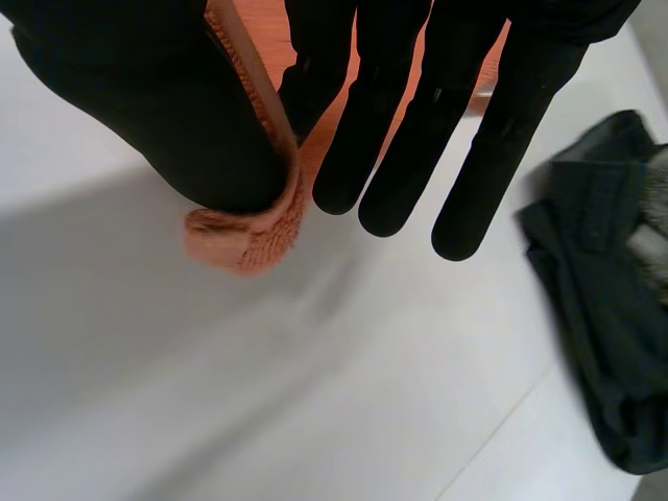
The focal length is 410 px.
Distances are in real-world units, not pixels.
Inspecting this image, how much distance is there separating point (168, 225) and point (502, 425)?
0.756 feet

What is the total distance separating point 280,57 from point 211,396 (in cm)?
17.5

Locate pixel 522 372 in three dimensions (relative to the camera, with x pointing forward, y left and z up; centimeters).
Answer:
(27.7, -13.0, -8.5)

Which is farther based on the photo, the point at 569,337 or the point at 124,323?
the point at 569,337

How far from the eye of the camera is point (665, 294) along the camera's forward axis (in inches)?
10.02

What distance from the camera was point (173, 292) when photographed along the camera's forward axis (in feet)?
0.579

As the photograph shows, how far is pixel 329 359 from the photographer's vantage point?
0.677 ft

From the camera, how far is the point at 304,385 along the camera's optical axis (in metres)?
0.197

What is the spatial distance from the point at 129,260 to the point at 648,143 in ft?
1.365

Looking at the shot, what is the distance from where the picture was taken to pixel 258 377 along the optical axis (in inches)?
7.34

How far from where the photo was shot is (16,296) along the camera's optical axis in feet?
0.488

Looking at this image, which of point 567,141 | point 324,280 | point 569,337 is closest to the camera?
point 324,280

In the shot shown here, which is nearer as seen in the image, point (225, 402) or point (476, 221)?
point (476, 221)

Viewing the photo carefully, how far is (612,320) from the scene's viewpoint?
26.5 centimetres

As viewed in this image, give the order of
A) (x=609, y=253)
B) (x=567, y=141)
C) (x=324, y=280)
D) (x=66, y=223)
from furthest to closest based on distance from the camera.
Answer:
(x=567, y=141) → (x=609, y=253) → (x=324, y=280) → (x=66, y=223)

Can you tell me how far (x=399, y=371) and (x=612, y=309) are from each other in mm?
152

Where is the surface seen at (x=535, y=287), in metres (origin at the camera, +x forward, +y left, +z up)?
(0.304, -0.153, -0.030)

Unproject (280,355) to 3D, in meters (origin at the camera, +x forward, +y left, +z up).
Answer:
(0.194, 0.024, -0.051)

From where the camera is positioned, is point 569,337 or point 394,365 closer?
point 394,365

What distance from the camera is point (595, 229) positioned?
0.260 metres

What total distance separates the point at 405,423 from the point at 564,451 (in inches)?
5.69

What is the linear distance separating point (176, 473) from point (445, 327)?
16.3 centimetres

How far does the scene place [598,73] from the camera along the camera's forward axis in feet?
1.482
